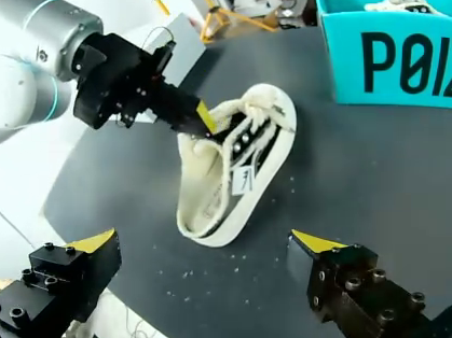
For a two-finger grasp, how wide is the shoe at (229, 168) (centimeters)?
12.0
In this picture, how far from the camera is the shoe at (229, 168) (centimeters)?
26.0
